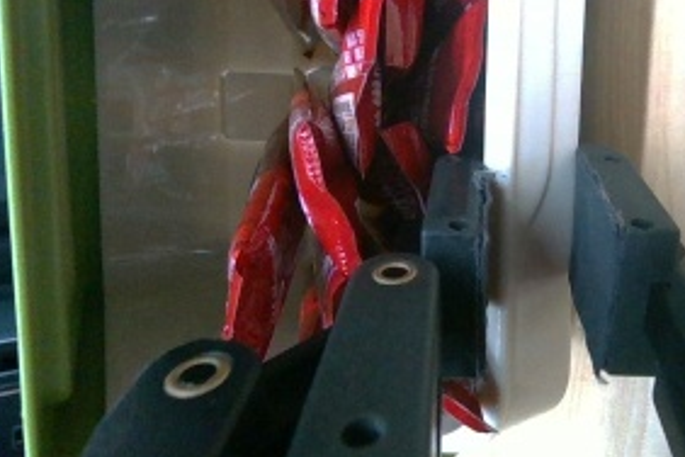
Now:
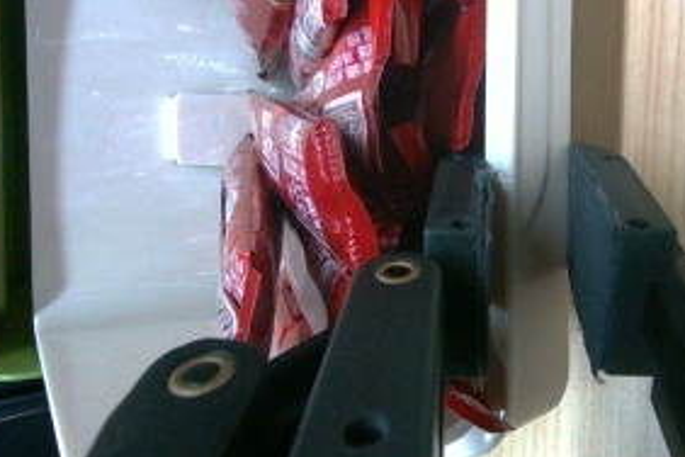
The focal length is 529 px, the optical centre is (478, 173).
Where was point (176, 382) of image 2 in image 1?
on the gripper
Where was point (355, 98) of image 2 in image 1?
moved
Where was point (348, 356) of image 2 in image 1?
on the gripper
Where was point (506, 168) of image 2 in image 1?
moved
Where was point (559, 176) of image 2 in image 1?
moved
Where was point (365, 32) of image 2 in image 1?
moved
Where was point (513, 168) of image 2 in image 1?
moved
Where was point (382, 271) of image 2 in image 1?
on the gripper
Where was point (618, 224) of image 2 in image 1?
on the gripper
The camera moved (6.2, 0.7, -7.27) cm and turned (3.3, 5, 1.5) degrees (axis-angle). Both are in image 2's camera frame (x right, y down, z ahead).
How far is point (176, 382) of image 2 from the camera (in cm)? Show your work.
In image 1: it moves with the camera, so can't triangulate
Depth by eye ≈ 5.6 cm
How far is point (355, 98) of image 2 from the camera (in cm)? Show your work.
In image 1: it moved, so can't triangulate
Depth by eye ≈ 9.8 cm
